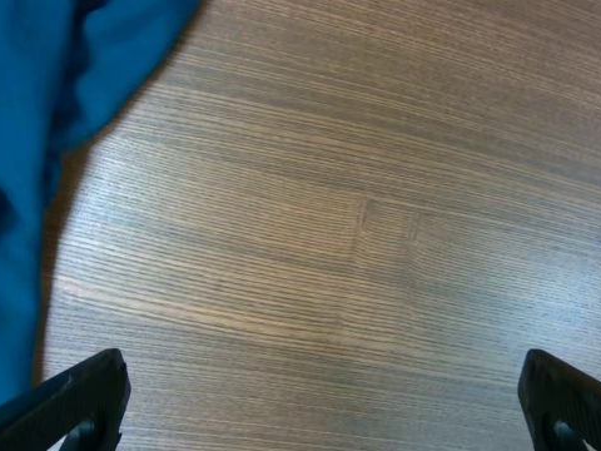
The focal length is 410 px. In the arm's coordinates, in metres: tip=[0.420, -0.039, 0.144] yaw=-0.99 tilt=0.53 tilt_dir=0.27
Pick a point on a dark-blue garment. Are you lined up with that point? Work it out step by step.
Dark-blue garment: at (13, 188)
Spot straight below the gripper: (280, 292)
Offset right in the image ≈ -0.136 m
Offset up in the image ≈ 0.056 m
Image right, in the arm's axes = (cos(yaw), sin(yaw)) = (cos(-0.99), sin(-0.99)) = (0.549, -0.836)
Image up, in the arm's axes = (-sin(yaw), cos(yaw)) = (0.836, 0.549)
Move = offset right × image right + offset up × image up = -0.136 × (0.549, -0.836) + 0.056 × (0.836, 0.549) = (-0.028, 0.144) m
Target = tip + move = (0.420, -0.039) + (-0.028, 0.144) = (0.392, 0.105) m
Distance to move = √((-0.028)² + 0.144²) = 0.147 m
Lined up (within 0.02 m)? 0.147 ≥ 0.02, so no
